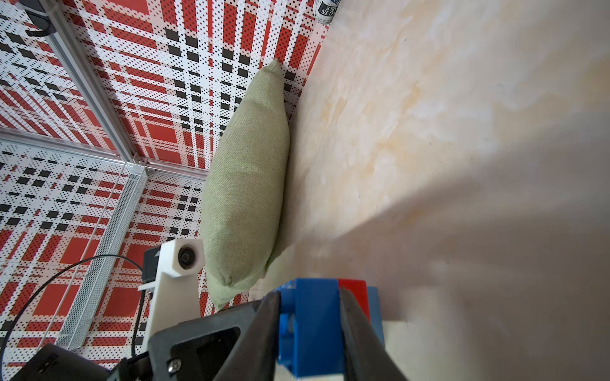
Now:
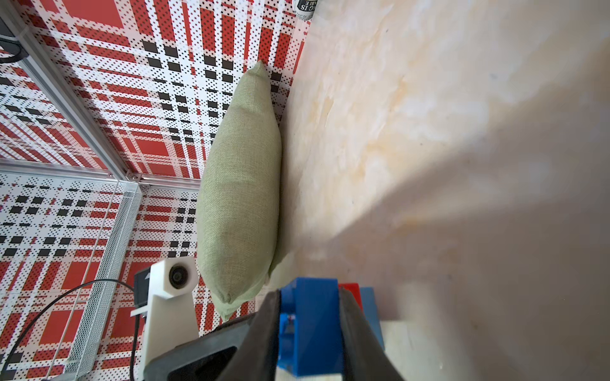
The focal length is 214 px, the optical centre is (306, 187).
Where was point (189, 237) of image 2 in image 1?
[189, 225]
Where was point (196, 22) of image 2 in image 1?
[219, 15]
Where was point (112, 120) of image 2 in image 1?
[127, 103]
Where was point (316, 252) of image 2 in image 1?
[318, 248]
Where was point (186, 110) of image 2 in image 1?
[199, 100]
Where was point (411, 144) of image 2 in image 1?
[420, 144]
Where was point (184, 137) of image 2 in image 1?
[194, 126]
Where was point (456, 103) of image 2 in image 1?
[465, 108]
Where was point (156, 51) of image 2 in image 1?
[177, 40]
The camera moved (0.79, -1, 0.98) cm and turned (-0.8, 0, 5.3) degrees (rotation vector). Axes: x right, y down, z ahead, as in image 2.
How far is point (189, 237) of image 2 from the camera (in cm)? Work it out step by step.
Match in image 1: (189, 225)
Lens distortion: small
Corrected for the turn = (189, 225) rotated by (0.8, 0, -5.3) degrees = (193, 233)
Shift in x = 193 − 189 = 4 px, too small to triangulate
Depth ≈ 73.5 cm
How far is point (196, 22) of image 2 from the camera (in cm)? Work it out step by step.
Match in image 1: (219, 15)
Lens distortion: small, but non-square pixels can throw off triangulation
Depth ≈ 37.7 cm
